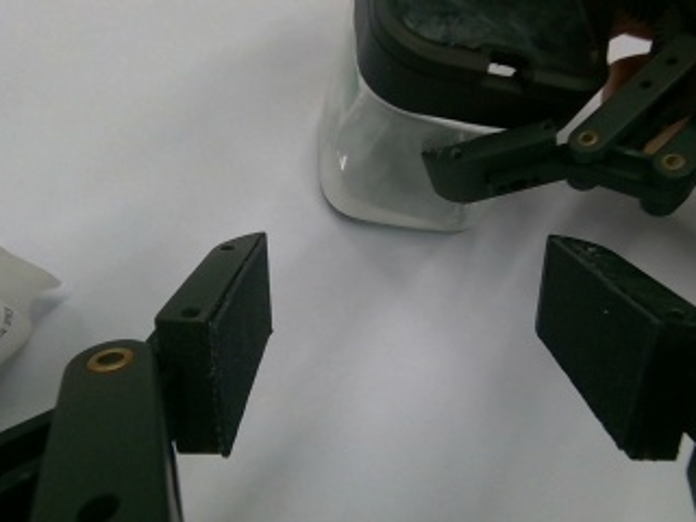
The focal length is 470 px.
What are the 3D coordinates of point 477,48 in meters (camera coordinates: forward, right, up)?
(0.129, 0.036, 0.059)

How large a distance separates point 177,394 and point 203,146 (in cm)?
14.3

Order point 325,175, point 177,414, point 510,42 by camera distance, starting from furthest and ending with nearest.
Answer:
point 325,175 > point 510,42 > point 177,414

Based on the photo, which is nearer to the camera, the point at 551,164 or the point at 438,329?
the point at 551,164

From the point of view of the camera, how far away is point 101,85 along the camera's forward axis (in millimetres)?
198

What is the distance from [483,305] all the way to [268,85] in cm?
13.9

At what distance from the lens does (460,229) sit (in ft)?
0.667

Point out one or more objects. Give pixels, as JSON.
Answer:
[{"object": "clear box", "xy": [392, 164]}]

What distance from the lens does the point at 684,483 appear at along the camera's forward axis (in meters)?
0.174

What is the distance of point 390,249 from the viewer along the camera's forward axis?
193 millimetres

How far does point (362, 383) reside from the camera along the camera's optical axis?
0.164m

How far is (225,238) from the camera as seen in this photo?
0.178 meters

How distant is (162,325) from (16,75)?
0.180m

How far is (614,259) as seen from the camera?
0.091 m

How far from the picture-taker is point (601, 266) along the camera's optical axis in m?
0.088

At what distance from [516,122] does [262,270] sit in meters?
0.094

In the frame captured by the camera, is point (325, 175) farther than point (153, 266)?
Yes

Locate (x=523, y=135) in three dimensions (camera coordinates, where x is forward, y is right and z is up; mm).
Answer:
(138, 52, 37)
